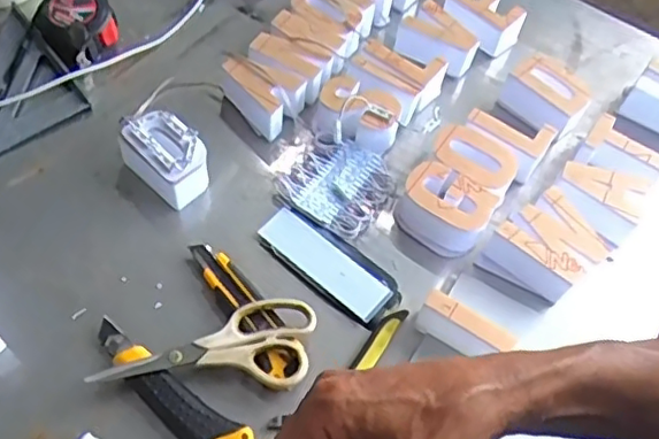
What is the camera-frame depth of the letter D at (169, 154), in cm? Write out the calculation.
Opposite edges: (124, 119), (204, 192)
Actual size across the view ≈ 10.7 cm
Apparent size = √((204 − 124)² + (192 − 119)²) = 108 px
Focal length ≈ 690 px
Depth = focal length × actual size ÷ apparent size = 690 × 10.7 ÷ 108 = 68.4 cm
